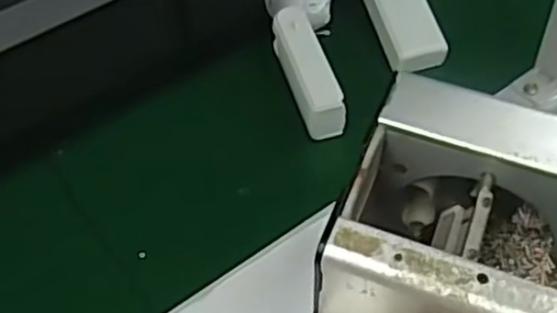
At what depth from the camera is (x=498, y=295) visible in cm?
31.0

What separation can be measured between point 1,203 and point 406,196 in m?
0.42

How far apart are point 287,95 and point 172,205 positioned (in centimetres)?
13.5

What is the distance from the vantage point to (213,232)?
1.722 feet

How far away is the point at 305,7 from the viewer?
1.952ft

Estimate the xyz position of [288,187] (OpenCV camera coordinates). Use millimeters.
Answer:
(8, 23, 543)

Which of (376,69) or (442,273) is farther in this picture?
(376,69)

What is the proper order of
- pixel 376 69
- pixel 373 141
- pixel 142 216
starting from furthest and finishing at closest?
pixel 376 69, pixel 142 216, pixel 373 141

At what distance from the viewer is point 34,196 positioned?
704 mm

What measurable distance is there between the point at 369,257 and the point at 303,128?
0.827 ft

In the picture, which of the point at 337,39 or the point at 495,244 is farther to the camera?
the point at 337,39

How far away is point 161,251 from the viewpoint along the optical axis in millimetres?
512

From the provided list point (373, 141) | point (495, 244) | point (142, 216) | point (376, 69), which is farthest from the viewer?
point (376, 69)

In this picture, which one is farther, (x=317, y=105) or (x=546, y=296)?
(x=317, y=105)

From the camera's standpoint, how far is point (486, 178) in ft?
1.20

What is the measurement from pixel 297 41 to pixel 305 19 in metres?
0.03

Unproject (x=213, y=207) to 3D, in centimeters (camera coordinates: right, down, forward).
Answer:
(-4.7, 3.7, 53.1)

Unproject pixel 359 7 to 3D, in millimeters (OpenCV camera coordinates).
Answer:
(71, -131, 642)

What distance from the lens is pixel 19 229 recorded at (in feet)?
2.30

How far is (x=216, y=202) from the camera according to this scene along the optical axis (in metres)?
0.53

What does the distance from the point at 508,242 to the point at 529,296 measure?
0.333 ft

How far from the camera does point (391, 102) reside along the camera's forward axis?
1.231ft

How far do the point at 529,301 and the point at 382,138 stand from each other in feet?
0.35
